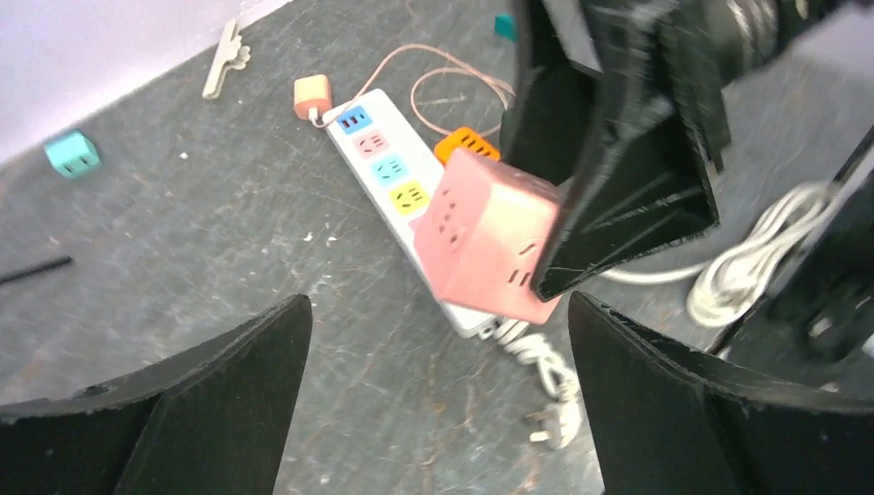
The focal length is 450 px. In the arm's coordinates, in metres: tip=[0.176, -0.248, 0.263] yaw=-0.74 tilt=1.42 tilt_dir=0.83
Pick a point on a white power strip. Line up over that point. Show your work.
White power strip: at (393, 162)
Going straight down, the gripper lands at: (453, 427)
Error right in the image ~ -0.058 m
Error up in the image ~ 0.255 m
Image right, in the arm's axes = (cos(yaw), sin(yaw)) = (cos(-0.74), sin(-0.74)) = (0.738, -0.674)
Image up, in the arm's axes = (-sin(yaw), cos(yaw)) = (0.674, 0.738)
Move = error right * image right + error up * image up = -0.058 * (0.738, -0.674) + 0.255 * (0.674, 0.738) = (0.129, 0.227) m
Target = tip + move = (0.176, -0.248) + (0.129, 0.227) = (0.305, -0.021) m
Distance to move = sqrt(0.129**2 + 0.227**2) = 0.261 m
Lined up before the move (within 0.02 m)? 0.261 >= 0.02, so no
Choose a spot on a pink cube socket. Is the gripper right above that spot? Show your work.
Pink cube socket: at (483, 226)
Going straight down, the gripper lands at: (453, 427)
Error right in the image ~ 0.018 m
Error up in the image ~ 0.041 m
Image right, in the arm's axes = (cos(yaw), sin(yaw)) = (cos(-0.74), sin(-0.74)) = (0.738, -0.674)
Image up, in the arm's axes = (-sin(yaw), cos(yaw)) = (0.674, 0.738)
Move = error right * image right + error up * image up = 0.018 * (0.738, -0.674) + 0.041 * (0.674, 0.738) = (0.041, 0.018) m
Target = tip + move = (0.176, -0.248) + (0.041, 0.018) = (0.217, -0.230) m
Distance to move = sqrt(0.041**2 + 0.018**2) = 0.045 m
Lined up (within 0.02 m)? 0.045 >= 0.02, so no
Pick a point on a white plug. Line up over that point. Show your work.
White plug: at (560, 418)
Going straight down, the gripper lands at: (453, 427)
Error right in the image ~ 0.083 m
Error up in the image ~ 0.001 m
Image right, in the arm's axes = (cos(yaw), sin(yaw)) = (cos(-0.74), sin(-0.74)) = (0.738, -0.674)
Image up, in the arm's axes = (-sin(yaw), cos(yaw)) = (0.674, 0.738)
Move = error right * image right + error up * image up = 0.083 * (0.738, -0.674) + 0.001 * (0.674, 0.738) = (0.062, -0.055) m
Target = tip + move = (0.176, -0.248) + (0.062, -0.055) = (0.238, -0.303) m
Distance to move = sqrt(0.062**2 + (-0.055)**2) = 0.083 m
Lined up before the move (within 0.02 m)? 0.083 >= 0.02, so no
